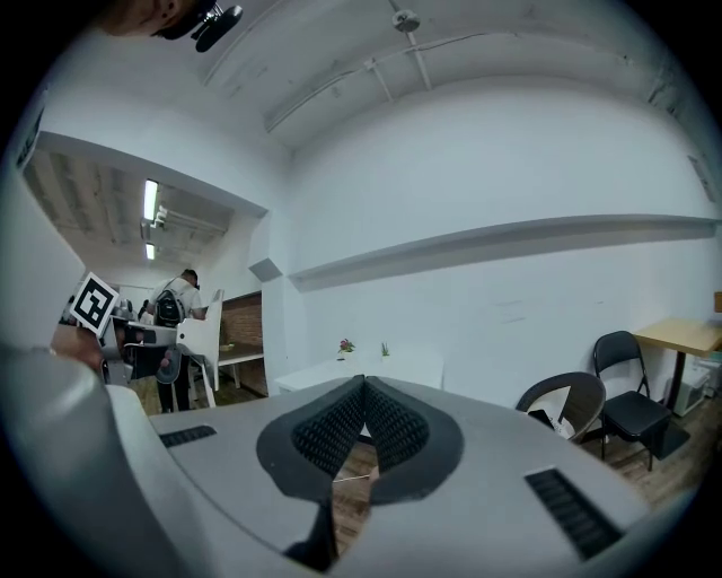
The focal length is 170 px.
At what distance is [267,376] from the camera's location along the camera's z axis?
1.61 m

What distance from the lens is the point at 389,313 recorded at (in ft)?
4.02

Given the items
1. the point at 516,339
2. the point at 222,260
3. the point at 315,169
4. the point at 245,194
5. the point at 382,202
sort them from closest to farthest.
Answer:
1. the point at 516,339
2. the point at 382,202
3. the point at 245,194
4. the point at 315,169
5. the point at 222,260

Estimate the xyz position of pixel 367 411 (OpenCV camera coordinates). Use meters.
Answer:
(0.003, 0.077, 0.096)

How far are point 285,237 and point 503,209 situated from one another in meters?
1.82

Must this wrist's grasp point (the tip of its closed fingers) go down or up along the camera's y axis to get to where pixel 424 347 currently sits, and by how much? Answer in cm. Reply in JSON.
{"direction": "down", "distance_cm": 32.5}

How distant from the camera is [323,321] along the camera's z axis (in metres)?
1.52

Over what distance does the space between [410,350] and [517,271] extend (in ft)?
2.87

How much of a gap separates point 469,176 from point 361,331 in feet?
4.40

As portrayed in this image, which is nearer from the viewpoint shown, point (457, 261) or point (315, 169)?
point (457, 261)

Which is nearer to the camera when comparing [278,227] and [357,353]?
[357,353]

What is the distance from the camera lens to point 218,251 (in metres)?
2.95

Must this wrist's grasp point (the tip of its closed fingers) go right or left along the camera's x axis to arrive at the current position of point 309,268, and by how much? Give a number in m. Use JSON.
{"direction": "left", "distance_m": 0.452}

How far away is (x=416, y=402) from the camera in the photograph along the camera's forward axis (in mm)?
72

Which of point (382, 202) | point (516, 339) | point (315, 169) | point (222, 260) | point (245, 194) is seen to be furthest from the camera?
point (222, 260)

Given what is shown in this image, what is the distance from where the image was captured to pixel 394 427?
0.07 m

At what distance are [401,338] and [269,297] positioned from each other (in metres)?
1.36

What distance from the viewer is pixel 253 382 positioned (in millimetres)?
2191

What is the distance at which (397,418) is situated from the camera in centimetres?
7.2

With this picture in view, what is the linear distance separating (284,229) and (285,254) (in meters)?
0.28

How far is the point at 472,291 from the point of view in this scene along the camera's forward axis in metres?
0.97

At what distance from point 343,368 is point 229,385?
2934 millimetres

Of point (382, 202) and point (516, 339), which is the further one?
point (382, 202)

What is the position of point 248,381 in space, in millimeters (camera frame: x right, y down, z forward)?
(-1845, 1452, 2265)

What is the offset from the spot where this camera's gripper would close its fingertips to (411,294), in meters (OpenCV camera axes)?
(0.343, -0.032, 1.060)

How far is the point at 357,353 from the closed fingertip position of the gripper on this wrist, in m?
1.29

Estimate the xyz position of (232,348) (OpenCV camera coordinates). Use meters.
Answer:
(-1.817, 0.799, 1.980)
